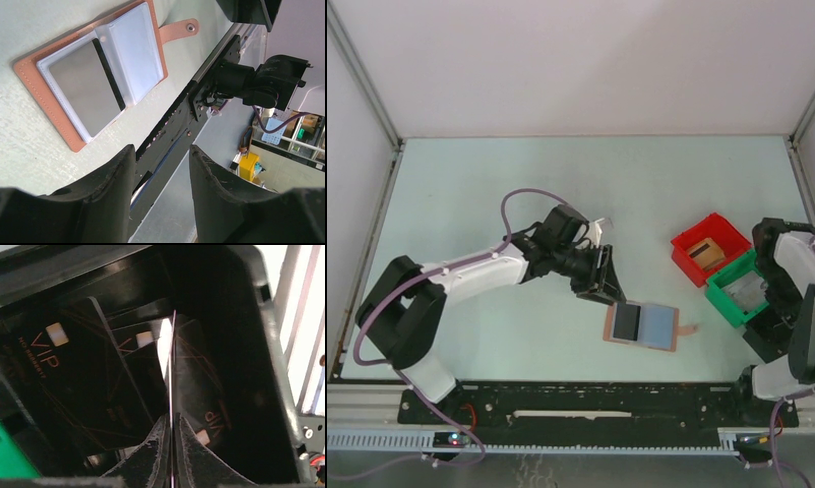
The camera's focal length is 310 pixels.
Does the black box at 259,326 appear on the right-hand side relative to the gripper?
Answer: Yes
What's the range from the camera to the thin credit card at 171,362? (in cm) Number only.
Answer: 17.4
